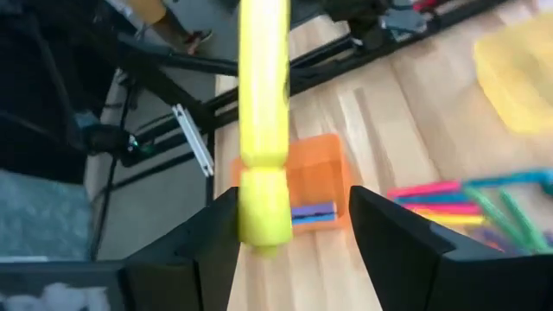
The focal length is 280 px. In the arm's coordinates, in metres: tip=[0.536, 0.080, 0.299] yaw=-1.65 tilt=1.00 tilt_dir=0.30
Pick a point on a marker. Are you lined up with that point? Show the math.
Marker: pixel (263, 130)
Going straight down, the gripper lands at: (301, 201)
Error right in the image: about 0.000 m
Error up in the image: about 0.016 m
Image right, in the arm's axes = (cos(yaw), sin(yaw)) = (cos(-1.65), sin(-1.65)) = (-0.079, -0.997)
Image up, in the arm's axes = (-sin(yaw), cos(yaw)) = (0.997, -0.079)
Move = error right * image right + error up * image up = 0.000 * (-0.079, -0.997) + 0.016 * (0.997, -0.079) = (0.016, -0.001) m
New position = tip + move = (0.536, 0.080) + (0.016, -0.001) = (0.552, 0.079) m
Distance to move = sqrt(0.016^2 + (-0.001)^2) = 0.016 m
Lined up (within 0.02 m)? 0.016 < 0.02, so yes
